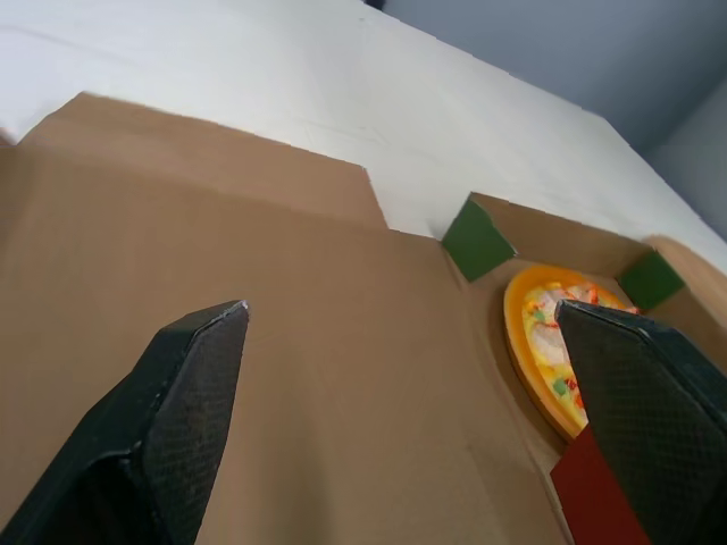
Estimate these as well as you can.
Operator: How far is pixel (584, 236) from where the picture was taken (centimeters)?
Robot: Approximately 36.4 cm
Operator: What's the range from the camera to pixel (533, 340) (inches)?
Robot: Approximately 10.5 in
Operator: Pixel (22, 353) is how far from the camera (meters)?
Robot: Approximately 0.158 m
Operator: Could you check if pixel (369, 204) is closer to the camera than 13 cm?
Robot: No
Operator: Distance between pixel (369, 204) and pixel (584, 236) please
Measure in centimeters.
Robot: Approximately 18.3 cm
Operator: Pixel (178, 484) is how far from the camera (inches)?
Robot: Approximately 2.5 in
